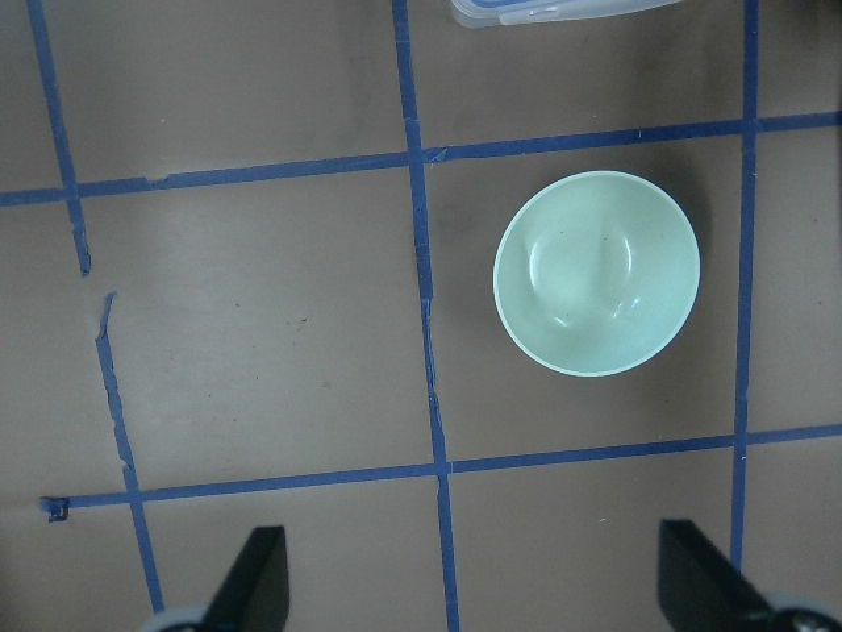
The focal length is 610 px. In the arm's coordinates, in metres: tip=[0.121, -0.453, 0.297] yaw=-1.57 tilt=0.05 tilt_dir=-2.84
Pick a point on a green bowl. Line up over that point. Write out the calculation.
Green bowl: pixel (597, 260)
Spot straight below the gripper: (434, 328)
Gap right in the image: about 0.121 m
Gap up in the image: about 0.049 m
Image right, in the arm's axes = (cos(yaw), sin(yaw)) = (cos(-1.57), sin(-1.57)) = (0.001, -1.000)
Image up, in the arm's axes = (-sin(yaw), cos(yaw)) = (1.000, 0.001)
Move = gap right * image right + gap up * image up = 0.121 * (0.001, -1.000) + 0.049 * (1.000, 0.001) = (0.049, -0.121) m
New position = tip + move = (0.121, -0.453) + (0.049, -0.121) = (0.170, -0.574) m
Length of the move = sqrt(0.049^2 + (-0.121)^2) = 0.131 m
Lined up before the move (within 0.02 m)? 0.131 >= 0.02, so no
